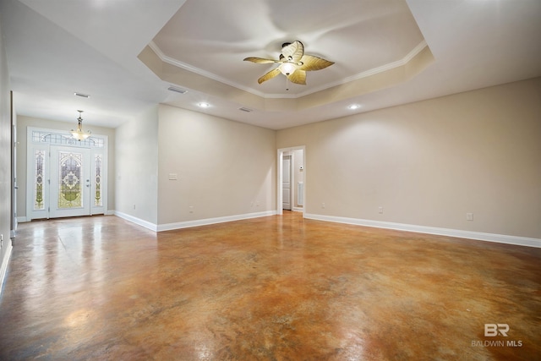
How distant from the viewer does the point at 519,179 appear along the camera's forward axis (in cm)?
411

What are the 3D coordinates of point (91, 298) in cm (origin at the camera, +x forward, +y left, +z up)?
(227, 175, -115)

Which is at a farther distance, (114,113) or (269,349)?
(114,113)

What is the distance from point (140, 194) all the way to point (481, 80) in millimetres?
7602

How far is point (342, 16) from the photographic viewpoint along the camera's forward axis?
119 inches

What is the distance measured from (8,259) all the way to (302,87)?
5.86 meters

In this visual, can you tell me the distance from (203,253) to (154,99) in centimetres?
350

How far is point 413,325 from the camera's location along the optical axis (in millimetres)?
1834

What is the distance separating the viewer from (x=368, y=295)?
91.3 inches

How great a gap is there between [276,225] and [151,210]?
3.05 meters

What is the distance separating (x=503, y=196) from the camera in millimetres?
4238

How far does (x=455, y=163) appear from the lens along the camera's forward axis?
15.4 feet

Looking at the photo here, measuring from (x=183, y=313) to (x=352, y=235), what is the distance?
3.78 meters

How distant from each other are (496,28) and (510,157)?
8.62 ft

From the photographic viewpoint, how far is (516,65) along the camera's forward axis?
3.57 m

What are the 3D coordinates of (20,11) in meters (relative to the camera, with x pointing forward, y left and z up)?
(2.43, 2.62, 1.77)

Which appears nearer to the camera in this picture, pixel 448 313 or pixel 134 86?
pixel 448 313

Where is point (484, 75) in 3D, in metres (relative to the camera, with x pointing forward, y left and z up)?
(3.90, -3.60, 1.76)

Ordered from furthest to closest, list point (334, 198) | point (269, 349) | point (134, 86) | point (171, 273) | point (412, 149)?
point (334, 198) → point (412, 149) → point (134, 86) → point (171, 273) → point (269, 349)

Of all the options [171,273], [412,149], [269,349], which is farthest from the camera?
[412,149]

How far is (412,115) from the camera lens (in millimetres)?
5230

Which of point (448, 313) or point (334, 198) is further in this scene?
point (334, 198)

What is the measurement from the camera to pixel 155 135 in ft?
17.6
